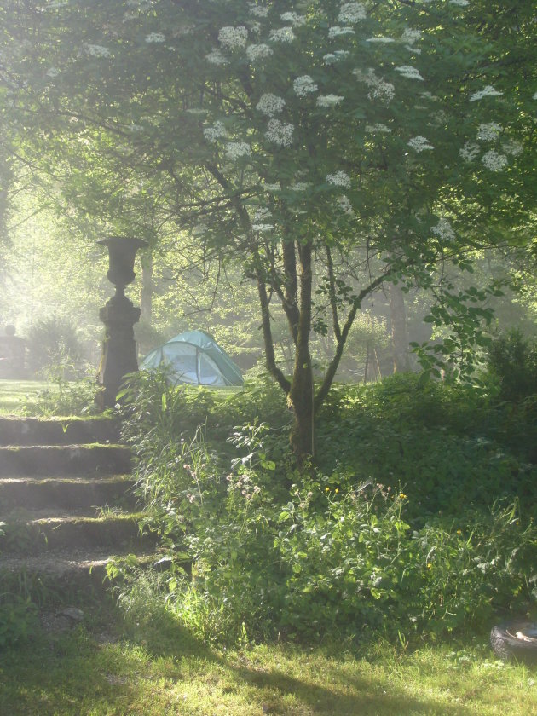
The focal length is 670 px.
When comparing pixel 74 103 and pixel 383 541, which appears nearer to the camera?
pixel 383 541

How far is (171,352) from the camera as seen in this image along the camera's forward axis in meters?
18.7

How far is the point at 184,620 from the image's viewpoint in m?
4.56

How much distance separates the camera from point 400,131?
5.55 m

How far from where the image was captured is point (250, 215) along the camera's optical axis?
7227mm

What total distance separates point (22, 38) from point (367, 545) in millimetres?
5176

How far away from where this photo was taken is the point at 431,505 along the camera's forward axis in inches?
234

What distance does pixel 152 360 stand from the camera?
59.3ft

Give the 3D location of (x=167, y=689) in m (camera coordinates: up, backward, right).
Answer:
(-1.86, -3.75, -0.57)

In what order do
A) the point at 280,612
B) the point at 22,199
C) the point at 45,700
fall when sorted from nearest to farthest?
the point at 45,700 → the point at 280,612 → the point at 22,199

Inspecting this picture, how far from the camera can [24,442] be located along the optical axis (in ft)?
25.6

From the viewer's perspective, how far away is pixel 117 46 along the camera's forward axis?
5566mm

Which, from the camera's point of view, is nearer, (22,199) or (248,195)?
(248,195)

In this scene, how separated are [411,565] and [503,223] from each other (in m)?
3.12

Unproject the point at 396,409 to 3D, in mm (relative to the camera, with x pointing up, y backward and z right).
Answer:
(-570, -7379, 1419)

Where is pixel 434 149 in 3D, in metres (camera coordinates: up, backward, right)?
(1.66, -5.31, 1.32)

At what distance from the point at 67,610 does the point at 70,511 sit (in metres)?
1.86

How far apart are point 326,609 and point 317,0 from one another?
493 cm

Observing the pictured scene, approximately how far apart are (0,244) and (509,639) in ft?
78.9

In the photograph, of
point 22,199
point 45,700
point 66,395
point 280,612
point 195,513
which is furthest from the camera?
point 22,199

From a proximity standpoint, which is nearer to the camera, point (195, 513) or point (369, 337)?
point (195, 513)

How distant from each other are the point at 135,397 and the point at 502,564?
16.4 feet

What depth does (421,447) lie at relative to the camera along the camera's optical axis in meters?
6.61
